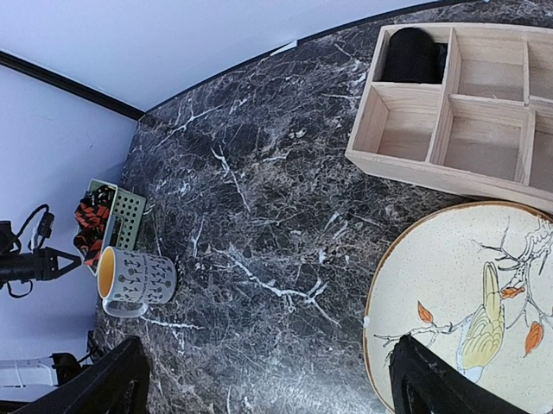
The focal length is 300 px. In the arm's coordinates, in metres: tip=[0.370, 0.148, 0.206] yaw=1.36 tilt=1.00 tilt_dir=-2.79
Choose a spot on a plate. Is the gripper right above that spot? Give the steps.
Plate: pixel (467, 294)
Going straight down, the gripper lands at: (406, 321)
Error right in the picture ≈ 0.057 m
Error up in the picture ≈ 0.017 m
Picture right, in the arm's axes = (cos(yaw), sin(yaw)) = (cos(1.36), sin(1.36)) = (0.209, 0.978)
Picture up, in the arm's axes = (-sin(yaw), cos(yaw)) = (-0.978, 0.209)
Move = error right * picture right + error up * picture up = 0.057 * (0.209, 0.978) + 0.017 * (-0.978, 0.209) = (-0.005, 0.059) m
Goal = tip + move = (0.370, 0.148) + (-0.005, 0.059) = (0.365, 0.207) m
Distance to move = sqrt((-0.005)^2 + 0.059^2) = 0.059 m
Lined up (within 0.02 m)? 0.059 >= 0.02, so no
